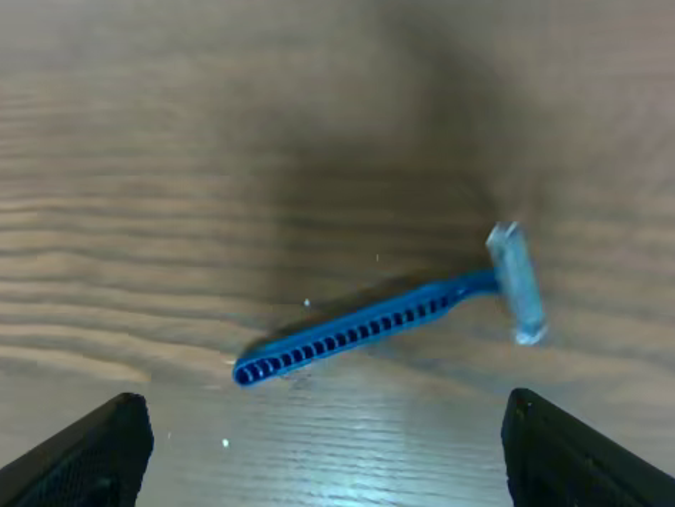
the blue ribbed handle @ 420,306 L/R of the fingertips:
right
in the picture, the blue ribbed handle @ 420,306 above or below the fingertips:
above
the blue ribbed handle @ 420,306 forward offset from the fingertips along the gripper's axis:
7 centimetres
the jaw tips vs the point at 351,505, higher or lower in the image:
higher
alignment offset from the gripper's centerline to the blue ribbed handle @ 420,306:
right by 4 centimetres; down by 2 centimetres
